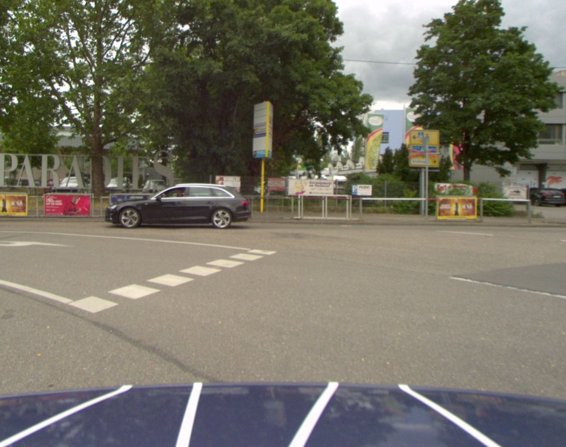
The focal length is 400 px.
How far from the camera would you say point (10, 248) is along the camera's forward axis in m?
8.02

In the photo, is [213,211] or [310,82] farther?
[310,82]

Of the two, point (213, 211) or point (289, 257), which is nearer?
point (289, 257)

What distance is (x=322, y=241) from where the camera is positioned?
36.4 ft

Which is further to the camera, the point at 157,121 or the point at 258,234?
the point at 157,121

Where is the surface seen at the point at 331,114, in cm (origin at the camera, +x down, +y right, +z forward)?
(-488, 194, 1829)

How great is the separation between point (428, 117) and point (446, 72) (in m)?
2.42

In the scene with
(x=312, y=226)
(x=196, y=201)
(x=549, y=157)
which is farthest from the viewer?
(x=549, y=157)

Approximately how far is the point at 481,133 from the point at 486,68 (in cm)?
379

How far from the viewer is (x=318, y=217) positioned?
18542 millimetres

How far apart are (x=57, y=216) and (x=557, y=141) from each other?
47.9 m

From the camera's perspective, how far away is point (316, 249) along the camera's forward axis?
10099 mm

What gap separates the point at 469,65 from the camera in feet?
77.4

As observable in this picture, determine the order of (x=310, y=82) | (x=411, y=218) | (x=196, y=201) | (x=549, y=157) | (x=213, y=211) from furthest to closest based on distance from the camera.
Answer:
(x=549, y=157) → (x=411, y=218) → (x=310, y=82) → (x=196, y=201) → (x=213, y=211)

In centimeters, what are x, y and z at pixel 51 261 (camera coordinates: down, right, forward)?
(76, -446, 703)

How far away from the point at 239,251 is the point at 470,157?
19.3m

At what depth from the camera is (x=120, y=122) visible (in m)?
15.5

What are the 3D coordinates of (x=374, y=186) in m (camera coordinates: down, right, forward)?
(-1.97, 4.26, 21.59)

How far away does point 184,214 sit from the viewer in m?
11.9

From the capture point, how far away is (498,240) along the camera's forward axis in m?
13.4

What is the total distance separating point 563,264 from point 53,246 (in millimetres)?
10876

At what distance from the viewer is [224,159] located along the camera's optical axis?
64.3ft

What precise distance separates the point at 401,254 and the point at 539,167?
45.2 meters
